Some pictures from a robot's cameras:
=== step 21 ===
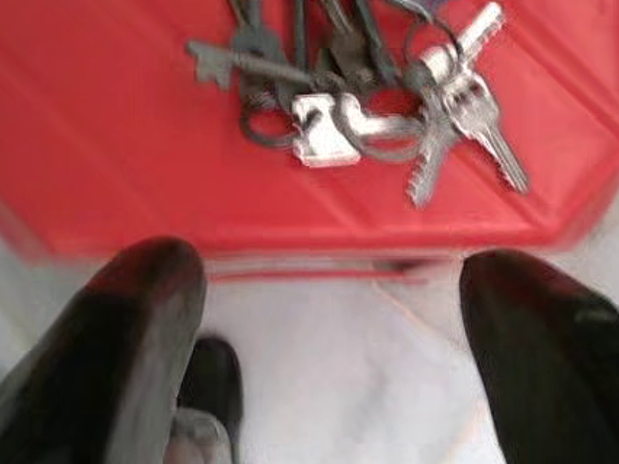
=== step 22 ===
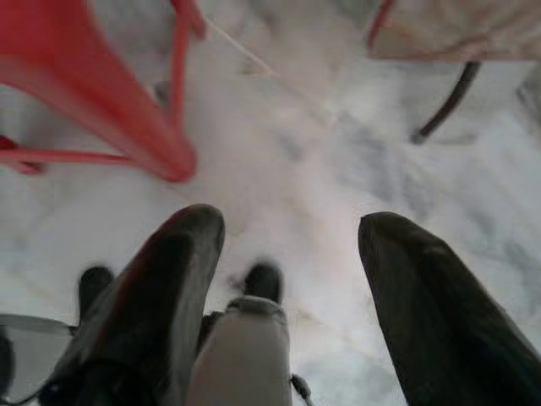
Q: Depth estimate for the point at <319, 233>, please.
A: 25.7in
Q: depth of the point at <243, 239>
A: 25.3in
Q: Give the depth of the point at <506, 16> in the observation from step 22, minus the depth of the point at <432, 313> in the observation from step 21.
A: -10.4in
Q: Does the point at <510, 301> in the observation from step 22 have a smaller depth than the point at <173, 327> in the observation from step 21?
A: no
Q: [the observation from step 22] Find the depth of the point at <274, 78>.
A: 26.3in
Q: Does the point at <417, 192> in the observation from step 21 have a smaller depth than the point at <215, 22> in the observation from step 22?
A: yes
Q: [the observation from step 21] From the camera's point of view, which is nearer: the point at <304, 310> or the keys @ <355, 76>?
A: the keys @ <355, 76>
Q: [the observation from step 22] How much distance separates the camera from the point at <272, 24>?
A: 26.6in
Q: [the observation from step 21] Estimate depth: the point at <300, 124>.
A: 7.8in
